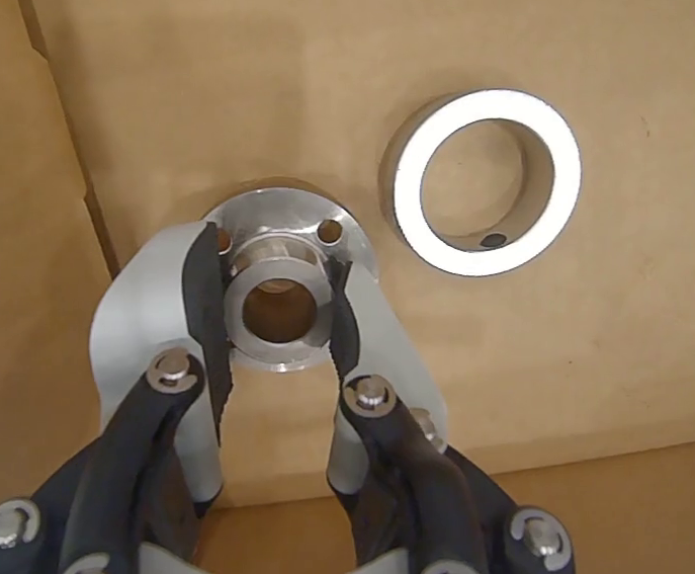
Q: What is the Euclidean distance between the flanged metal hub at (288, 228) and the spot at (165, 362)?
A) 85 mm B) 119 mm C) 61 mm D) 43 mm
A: C
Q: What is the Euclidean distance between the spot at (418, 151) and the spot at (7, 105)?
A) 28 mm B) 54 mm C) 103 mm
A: C
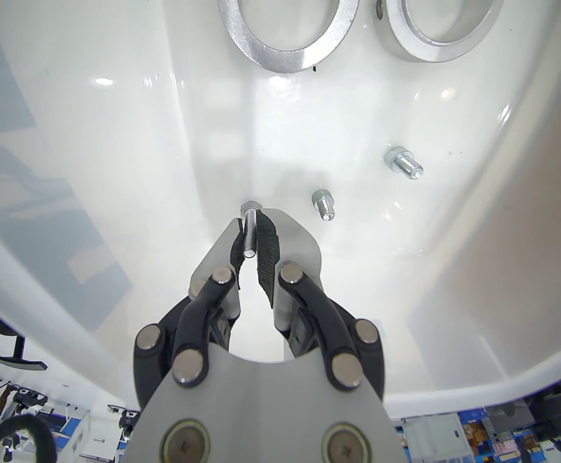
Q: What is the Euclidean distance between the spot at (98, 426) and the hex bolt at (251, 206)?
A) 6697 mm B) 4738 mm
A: A
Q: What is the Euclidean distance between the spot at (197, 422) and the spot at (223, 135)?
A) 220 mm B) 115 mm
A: B
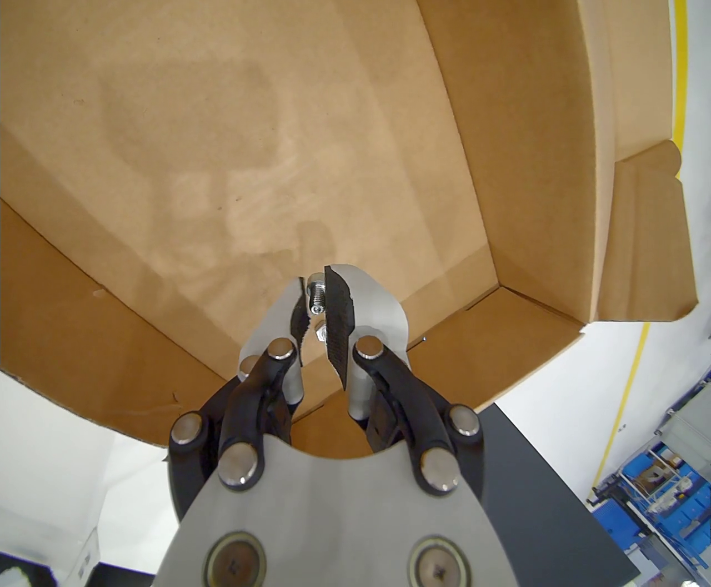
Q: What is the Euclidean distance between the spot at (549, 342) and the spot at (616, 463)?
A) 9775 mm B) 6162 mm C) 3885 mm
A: B
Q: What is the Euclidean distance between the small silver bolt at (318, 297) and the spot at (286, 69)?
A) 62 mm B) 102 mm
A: B
